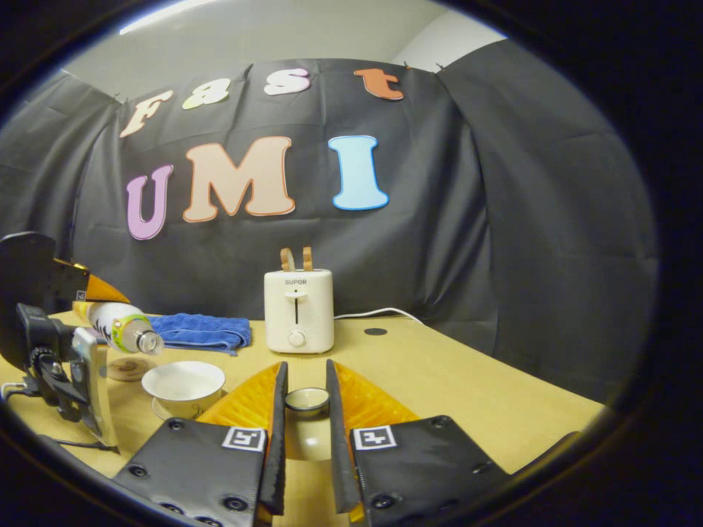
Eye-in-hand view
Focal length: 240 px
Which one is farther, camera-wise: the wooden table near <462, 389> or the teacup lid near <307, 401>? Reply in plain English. As for the wooden table near <462, 389> and the teacup lid near <307, 401>, the farther away is the wooden table.
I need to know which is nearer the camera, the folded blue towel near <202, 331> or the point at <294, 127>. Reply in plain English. Between the folded blue towel near <202, 331> and the point at <294, 127>, the one more in the foreground is the folded blue towel near <202, 331>.
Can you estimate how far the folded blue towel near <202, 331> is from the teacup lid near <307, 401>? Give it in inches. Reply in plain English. The teacup lid near <307, 401> and the folded blue towel near <202, 331> sit about 17.5 inches from each other.
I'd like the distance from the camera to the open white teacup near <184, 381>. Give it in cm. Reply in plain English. The open white teacup near <184, 381> has a depth from the camera of 16.9 centimetres.
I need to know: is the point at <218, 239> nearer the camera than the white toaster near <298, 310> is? No
